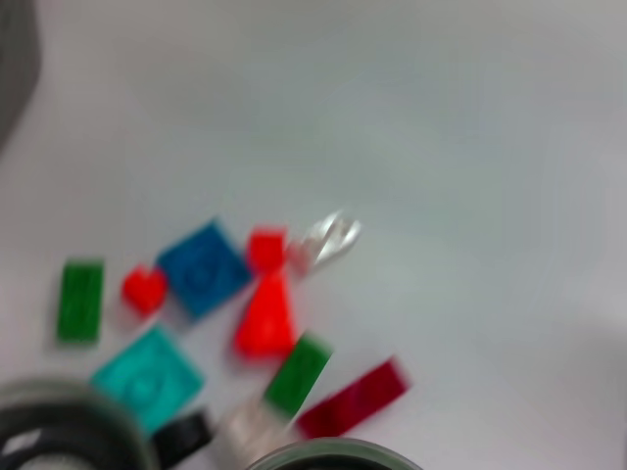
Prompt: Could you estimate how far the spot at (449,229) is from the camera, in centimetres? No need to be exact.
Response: about 31 centimetres

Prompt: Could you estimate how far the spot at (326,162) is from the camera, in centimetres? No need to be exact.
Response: about 31 centimetres

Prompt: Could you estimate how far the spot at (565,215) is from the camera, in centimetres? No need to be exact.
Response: about 33 centimetres

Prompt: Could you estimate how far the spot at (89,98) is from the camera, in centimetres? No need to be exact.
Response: about 29 centimetres

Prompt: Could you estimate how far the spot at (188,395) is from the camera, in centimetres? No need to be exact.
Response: about 24 centimetres

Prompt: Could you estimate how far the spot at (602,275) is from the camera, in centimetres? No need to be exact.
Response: about 32 centimetres

